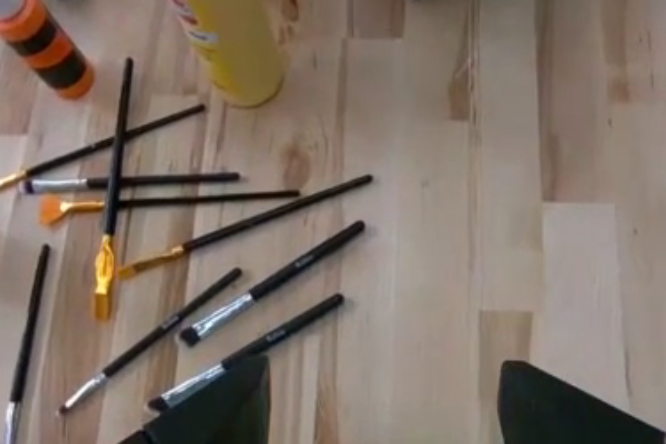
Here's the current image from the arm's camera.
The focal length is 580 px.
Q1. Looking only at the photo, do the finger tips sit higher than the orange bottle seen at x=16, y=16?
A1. No.

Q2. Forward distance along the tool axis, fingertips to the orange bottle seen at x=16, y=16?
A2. About 0.280 meters.

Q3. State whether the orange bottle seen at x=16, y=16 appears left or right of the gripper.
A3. From what I can see, left.

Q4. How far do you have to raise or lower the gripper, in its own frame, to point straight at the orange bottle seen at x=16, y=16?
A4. Shift 0.096 meters up.

